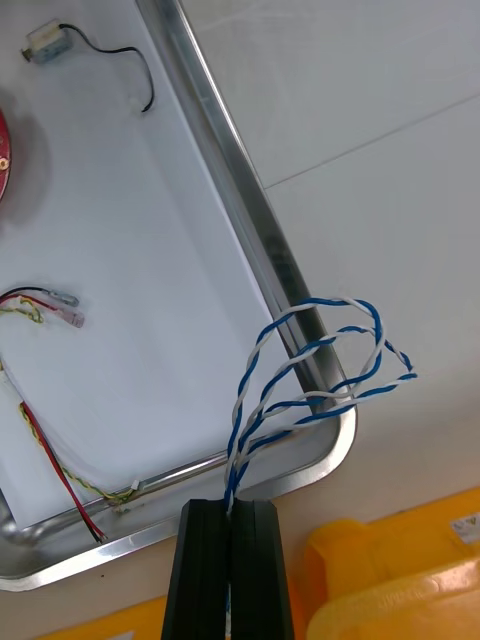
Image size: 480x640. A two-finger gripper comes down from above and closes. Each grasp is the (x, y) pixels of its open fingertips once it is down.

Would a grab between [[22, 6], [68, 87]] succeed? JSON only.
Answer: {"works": true}

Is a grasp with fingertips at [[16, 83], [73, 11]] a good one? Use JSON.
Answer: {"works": false, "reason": "slips"}

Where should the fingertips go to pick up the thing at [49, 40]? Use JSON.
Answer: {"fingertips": [[32, 17], [61, 74]]}

